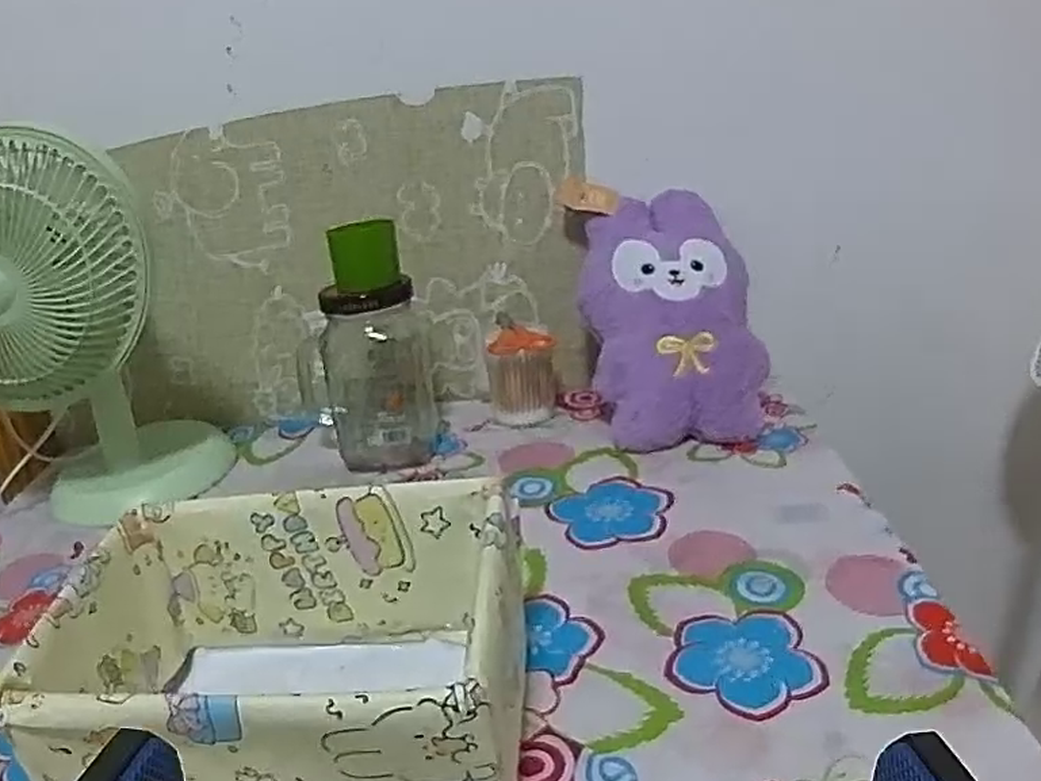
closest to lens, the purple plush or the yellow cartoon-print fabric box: The yellow cartoon-print fabric box.
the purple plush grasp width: 0.118 meters.
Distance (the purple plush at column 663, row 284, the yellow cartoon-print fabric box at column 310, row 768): 0.469 meters.
